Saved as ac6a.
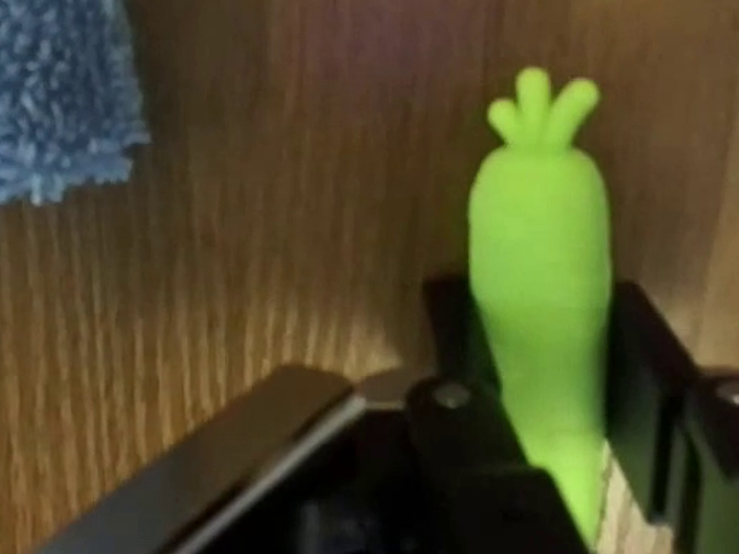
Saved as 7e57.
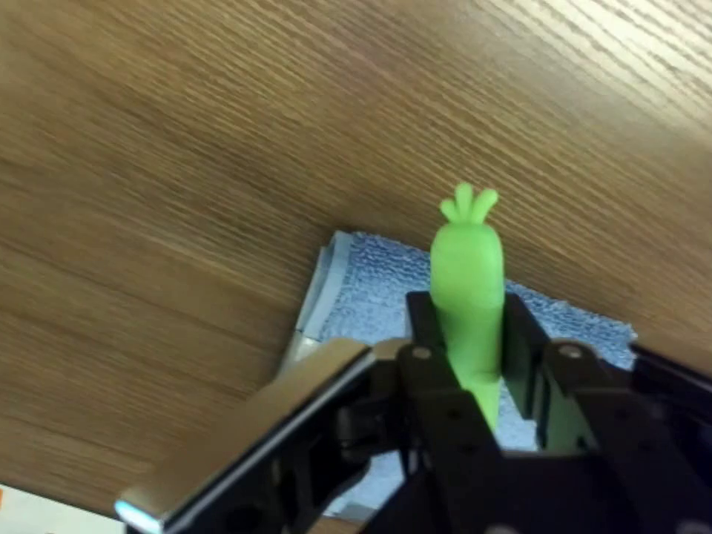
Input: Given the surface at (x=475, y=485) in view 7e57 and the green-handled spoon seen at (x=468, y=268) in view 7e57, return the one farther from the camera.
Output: green-handled spoon seen at (x=468, y=268) in view 7e57
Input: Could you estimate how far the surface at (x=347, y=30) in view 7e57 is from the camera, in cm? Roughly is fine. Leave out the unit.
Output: 22
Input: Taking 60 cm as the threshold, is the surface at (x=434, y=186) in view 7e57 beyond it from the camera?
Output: no
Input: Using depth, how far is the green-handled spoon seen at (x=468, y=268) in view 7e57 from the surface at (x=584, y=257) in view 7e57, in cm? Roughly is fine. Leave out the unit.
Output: 13
